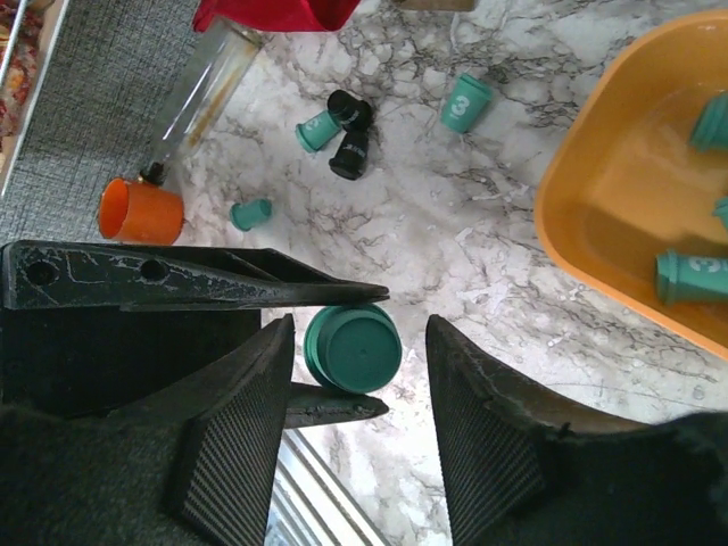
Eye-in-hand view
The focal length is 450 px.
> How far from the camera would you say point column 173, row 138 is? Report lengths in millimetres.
about 637 mm
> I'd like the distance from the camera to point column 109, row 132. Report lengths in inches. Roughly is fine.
about 26 in
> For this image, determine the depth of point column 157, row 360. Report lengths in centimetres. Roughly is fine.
about 18 cm
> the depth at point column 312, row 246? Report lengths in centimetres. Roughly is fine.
about 49 cm
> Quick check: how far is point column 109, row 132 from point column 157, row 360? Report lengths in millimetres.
about 631 mm
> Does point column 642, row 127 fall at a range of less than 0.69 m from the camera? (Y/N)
Y
